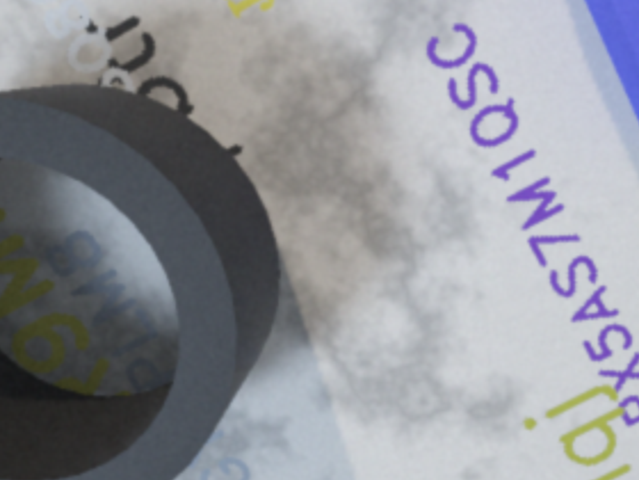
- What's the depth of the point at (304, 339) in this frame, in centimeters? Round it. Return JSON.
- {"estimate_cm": 24}
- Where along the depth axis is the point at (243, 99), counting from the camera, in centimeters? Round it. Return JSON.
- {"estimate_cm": 23}
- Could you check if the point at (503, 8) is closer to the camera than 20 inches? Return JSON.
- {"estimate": true}
